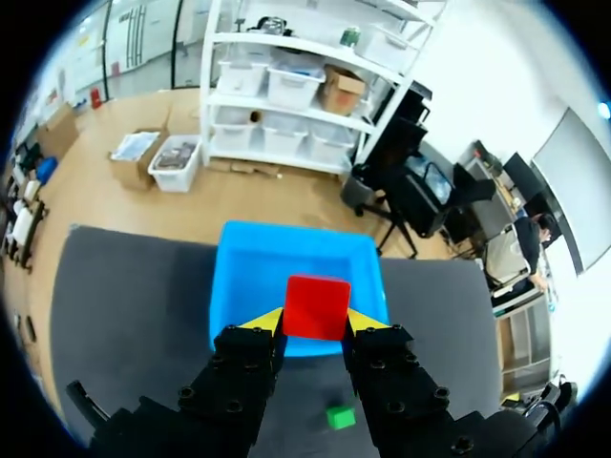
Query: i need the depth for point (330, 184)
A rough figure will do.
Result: Somewhere near 158 cm.
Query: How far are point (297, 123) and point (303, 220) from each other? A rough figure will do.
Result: It's about 69 cm.
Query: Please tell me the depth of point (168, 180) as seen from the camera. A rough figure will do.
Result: About 102 cm.
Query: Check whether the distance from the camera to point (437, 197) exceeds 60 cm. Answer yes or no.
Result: Yes.
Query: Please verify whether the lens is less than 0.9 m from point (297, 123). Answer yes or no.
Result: No.
